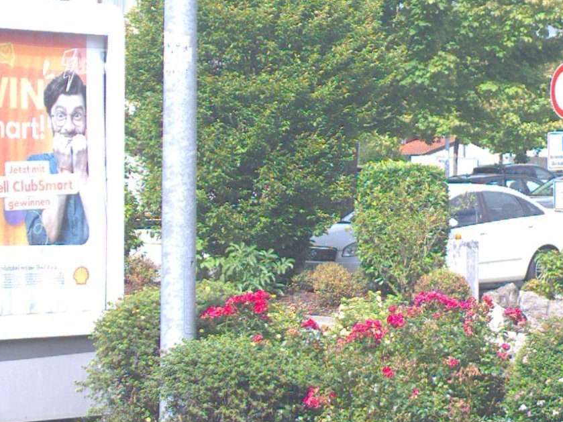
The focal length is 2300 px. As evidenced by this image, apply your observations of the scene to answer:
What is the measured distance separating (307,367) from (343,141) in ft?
48.7

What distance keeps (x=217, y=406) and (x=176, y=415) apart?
136 centimetres

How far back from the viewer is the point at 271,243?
87.8 ft

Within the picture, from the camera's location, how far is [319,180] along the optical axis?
87.3 ft

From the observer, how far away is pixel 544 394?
1054cm

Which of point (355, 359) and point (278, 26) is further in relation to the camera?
point (278, 26)

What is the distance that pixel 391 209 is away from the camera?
84.9ft

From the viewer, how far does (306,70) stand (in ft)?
86.7

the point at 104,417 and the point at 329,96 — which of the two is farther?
the point at 329,96

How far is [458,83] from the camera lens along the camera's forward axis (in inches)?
1167

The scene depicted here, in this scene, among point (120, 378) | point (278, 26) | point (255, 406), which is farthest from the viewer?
point (278, 26)

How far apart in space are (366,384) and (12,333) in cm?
258

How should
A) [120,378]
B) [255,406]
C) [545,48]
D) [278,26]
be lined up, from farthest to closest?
[545,48], [278,26], [120,378], [255,406]

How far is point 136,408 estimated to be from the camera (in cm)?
1299

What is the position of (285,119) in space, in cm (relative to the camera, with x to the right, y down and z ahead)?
(5, -104, 2631)

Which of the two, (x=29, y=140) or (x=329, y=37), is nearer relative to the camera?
(x=29, y=140)

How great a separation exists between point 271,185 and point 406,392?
1614 centimetres

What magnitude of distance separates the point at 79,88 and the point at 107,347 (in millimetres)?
1557

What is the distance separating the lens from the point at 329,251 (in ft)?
91.9

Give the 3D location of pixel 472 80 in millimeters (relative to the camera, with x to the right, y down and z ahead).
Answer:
(2454, -1659, 29443)

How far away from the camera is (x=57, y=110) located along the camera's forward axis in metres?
13.6

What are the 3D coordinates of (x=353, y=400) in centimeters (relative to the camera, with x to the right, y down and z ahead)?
(37, 96, 1171)

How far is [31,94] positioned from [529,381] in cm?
398
